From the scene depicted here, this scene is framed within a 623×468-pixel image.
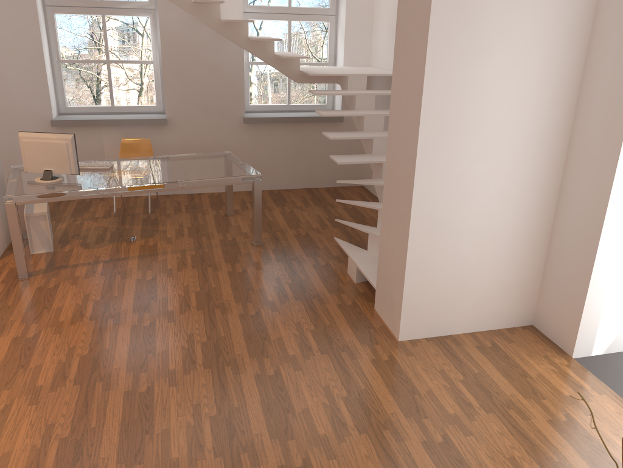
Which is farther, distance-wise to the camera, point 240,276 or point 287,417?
point 240,276

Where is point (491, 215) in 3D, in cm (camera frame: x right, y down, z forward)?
(125, -13, 373)

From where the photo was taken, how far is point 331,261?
17.2ft

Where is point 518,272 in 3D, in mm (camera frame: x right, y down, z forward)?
(1520, 284, 3971)

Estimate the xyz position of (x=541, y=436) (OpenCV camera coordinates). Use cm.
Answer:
(129, 114, 304)

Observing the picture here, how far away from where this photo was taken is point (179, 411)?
124 inches

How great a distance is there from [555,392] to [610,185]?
4.39 feet

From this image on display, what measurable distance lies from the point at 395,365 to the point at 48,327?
253 centimetres

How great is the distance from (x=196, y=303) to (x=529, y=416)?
8.43 ft

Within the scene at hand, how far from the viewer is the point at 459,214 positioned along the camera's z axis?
12.0 ft

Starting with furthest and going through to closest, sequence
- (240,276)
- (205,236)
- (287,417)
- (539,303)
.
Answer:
1. (205,236)
2. (240,276)
3. (539,303)
4. (287,417)

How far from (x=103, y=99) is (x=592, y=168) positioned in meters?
7.28

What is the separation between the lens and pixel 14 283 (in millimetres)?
4624

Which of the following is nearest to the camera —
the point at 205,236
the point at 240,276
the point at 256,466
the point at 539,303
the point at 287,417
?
the point at 256,466

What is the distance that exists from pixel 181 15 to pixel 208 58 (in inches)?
22.4

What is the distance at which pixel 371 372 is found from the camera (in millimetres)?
3557

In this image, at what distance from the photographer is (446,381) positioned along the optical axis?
3492 millimetres

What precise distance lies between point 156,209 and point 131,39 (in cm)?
327

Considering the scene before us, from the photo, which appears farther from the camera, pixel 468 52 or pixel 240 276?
pixel 240 276

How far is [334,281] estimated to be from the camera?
4805mm

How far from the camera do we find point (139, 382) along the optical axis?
3.39 metres

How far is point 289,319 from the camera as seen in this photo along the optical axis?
13.7 ft
